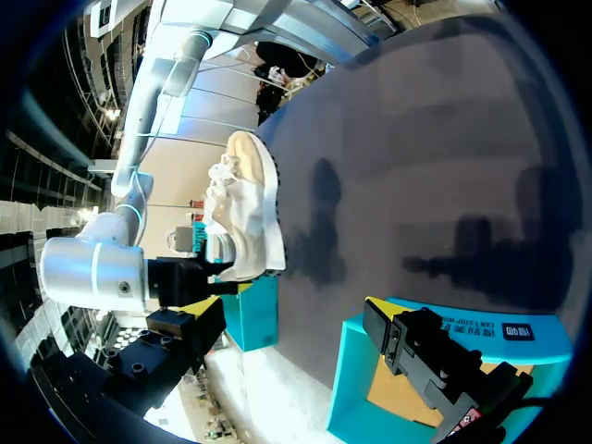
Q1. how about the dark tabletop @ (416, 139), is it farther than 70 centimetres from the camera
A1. No.

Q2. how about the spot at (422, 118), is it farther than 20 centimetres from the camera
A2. Yes.

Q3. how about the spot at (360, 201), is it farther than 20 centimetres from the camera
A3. Yes.

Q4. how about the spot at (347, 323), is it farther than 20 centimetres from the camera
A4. Yes.

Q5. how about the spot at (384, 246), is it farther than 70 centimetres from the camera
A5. No.

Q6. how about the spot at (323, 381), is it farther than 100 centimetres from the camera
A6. No.

